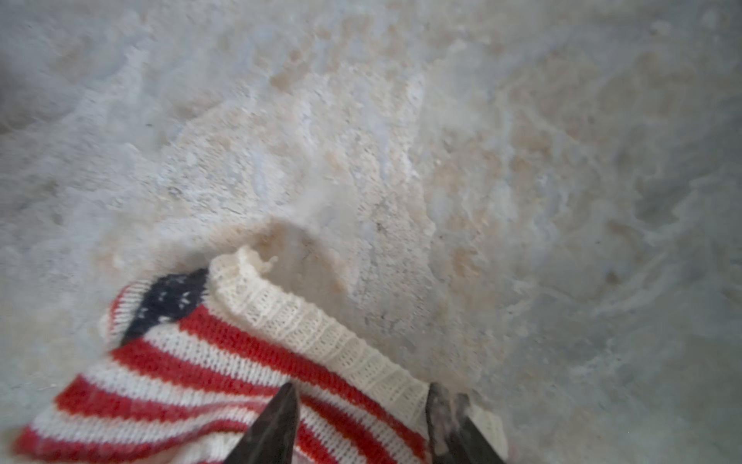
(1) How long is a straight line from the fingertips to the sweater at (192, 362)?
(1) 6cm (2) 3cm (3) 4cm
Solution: (1)
